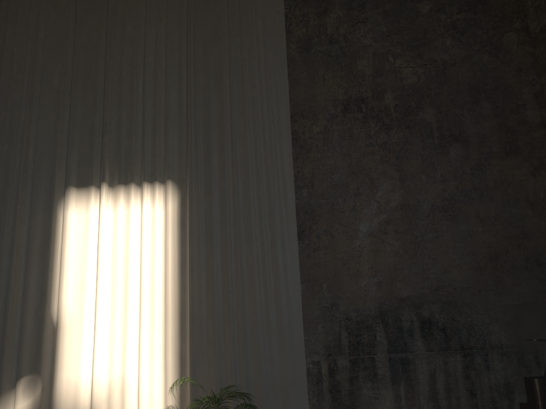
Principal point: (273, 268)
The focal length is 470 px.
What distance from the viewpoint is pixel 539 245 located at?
22.2 ft

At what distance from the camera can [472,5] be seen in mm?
7771

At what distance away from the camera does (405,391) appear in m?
6.45

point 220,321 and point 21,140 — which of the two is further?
point 21,140

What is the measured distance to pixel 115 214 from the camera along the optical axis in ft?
23.7

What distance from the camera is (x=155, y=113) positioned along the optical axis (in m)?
7.54

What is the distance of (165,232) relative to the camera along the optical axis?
7.09 meters

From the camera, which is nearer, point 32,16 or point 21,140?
point 21,140

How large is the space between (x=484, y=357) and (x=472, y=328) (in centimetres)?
42

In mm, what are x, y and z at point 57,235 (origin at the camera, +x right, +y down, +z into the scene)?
(-3327, -505, 7228)

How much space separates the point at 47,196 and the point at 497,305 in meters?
6.98

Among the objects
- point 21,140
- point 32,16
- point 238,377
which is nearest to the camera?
point 238,377

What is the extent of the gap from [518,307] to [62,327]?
6.53 metres

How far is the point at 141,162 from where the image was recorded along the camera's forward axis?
7.44 m

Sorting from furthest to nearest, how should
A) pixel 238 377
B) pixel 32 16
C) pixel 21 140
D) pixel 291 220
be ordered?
pixel 32 16, pixel 21 140, pixel 291 220, pixel 238 377

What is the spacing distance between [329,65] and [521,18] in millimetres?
3209

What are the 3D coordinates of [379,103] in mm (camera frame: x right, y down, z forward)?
(1708, -2635, 7485)

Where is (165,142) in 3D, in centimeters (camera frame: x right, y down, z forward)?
(-172, -200, 746)

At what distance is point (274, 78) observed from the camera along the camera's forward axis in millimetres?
7554

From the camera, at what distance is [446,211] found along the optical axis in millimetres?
6997

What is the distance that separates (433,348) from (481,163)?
292cm

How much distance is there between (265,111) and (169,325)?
12.0 ft

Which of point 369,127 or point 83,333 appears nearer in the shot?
point 83,333
